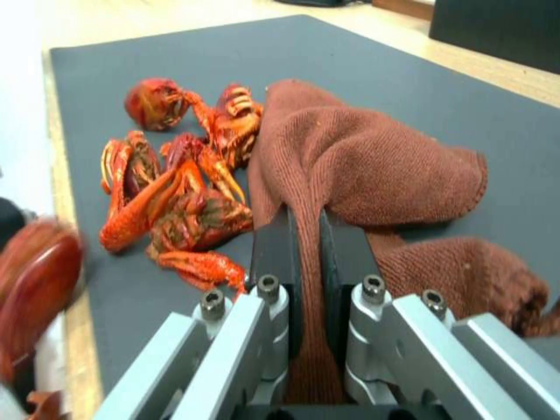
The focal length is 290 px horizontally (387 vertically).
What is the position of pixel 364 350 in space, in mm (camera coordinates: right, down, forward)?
(25, 32, 86)

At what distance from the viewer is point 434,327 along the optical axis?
0.226 feet

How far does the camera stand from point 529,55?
0.367 meters

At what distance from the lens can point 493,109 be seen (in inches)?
10.92

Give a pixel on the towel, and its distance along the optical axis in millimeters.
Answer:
(362, 151), 146 millimeters

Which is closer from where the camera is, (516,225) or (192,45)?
(516,225)

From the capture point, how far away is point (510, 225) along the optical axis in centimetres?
17.5

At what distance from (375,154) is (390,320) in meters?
0.087

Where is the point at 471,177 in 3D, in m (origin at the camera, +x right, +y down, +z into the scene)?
(0.114, -0.015, 0.168)

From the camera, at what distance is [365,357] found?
87 millimetres

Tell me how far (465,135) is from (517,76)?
182 mm

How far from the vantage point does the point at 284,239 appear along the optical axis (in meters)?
0.108

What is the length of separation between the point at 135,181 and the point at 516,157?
0.910 feet

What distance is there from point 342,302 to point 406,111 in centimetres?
22.2

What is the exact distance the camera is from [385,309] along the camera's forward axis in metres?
0.078

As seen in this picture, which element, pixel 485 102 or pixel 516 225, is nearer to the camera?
pixel 516 225

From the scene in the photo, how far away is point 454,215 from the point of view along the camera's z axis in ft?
0.546

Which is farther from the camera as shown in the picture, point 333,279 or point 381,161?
point 381,161
